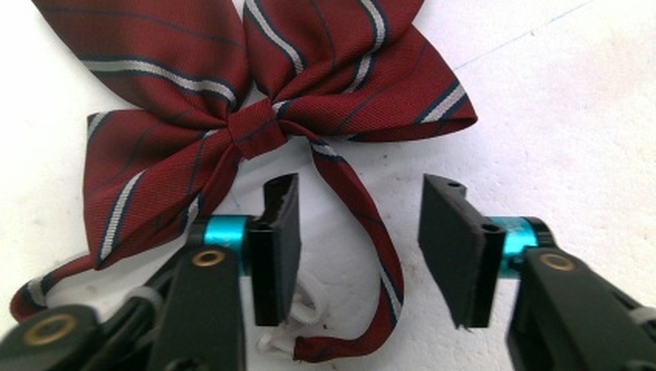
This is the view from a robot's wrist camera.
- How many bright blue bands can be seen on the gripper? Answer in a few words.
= Two blue bands
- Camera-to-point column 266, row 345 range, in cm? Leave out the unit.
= 11.2
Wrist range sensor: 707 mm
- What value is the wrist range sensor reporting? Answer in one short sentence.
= The wrist range sensor reports 707 mm.
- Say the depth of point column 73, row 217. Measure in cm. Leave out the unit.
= 12.5
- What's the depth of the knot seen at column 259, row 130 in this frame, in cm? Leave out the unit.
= 11.3
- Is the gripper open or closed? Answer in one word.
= Open
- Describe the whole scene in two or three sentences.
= A dark red bow with grey and navy stripes lies on a white surface, with a strap of the same fabric trailing from it. Two black gripper fingers with blue bands reach in from the bottom of the view, with part of the strap between them.
